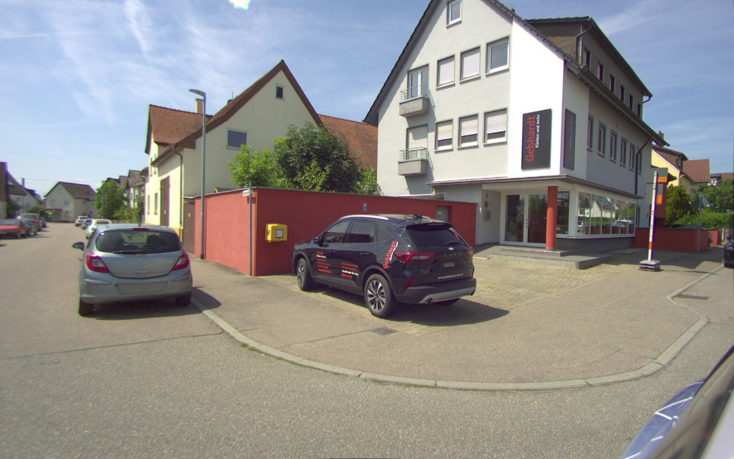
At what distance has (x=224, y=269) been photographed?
38.3 ft

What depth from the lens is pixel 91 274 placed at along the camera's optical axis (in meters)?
5.95

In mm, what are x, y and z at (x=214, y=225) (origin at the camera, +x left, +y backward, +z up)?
(5445, -13965, -19)

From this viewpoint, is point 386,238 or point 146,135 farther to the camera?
point 146,135

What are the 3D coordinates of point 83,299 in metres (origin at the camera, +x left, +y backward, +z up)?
(4.34, -5.92, -1.11)

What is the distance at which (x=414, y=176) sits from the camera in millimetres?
18406

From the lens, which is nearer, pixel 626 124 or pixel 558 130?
pixel 558 130

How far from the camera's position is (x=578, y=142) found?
1449 centimetres

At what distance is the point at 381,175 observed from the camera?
20084mm

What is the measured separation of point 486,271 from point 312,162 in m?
6.40

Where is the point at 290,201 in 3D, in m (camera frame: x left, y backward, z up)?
(2.07, -10.97, 0.67)

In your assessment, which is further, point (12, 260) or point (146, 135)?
point (146, 135)

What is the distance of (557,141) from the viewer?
13.5m

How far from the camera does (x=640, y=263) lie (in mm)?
13551

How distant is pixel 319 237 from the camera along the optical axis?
7.86 meters

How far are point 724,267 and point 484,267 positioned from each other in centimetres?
910

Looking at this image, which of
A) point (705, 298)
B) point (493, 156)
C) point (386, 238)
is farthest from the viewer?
point (493, 156)

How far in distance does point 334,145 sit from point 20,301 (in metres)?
11.0

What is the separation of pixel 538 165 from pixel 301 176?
28.7ft

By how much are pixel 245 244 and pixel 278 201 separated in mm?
1673

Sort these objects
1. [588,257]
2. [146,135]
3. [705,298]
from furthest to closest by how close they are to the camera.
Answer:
1. [146,135]
2. [588,257]
3. [705,298]

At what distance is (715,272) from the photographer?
478 inches

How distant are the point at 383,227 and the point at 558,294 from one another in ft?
14.6
